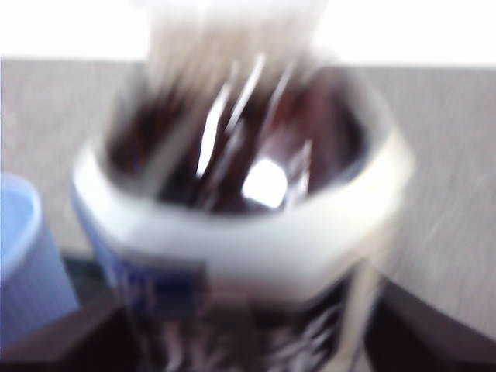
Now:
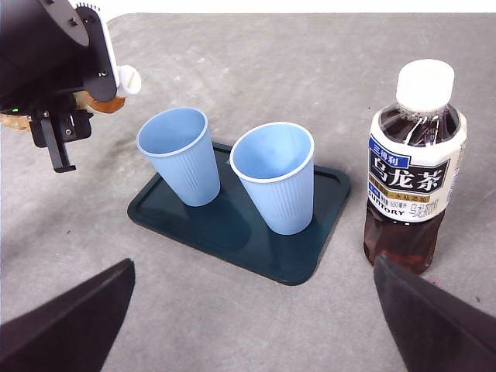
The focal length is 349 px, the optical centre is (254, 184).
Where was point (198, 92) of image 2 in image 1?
out of view
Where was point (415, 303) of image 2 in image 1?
on the gripper
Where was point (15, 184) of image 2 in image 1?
out of view
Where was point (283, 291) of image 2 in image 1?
out of view
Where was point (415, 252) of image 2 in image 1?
out of view
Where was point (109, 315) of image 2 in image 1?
on the gripper
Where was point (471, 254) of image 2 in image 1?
out of view
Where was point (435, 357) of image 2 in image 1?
on the gripper
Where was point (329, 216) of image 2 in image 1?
out of view
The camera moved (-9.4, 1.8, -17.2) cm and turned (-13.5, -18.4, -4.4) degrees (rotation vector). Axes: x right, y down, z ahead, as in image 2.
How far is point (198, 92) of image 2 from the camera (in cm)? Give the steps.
Same point in image 1: out of view, so can't triangulate
Depth by eye ≈ 63.7 cm
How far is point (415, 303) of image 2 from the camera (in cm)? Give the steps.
Same point in image 1: it moves with the camera, so can't triangulate
Depth by eye ≈ 9.5 cm
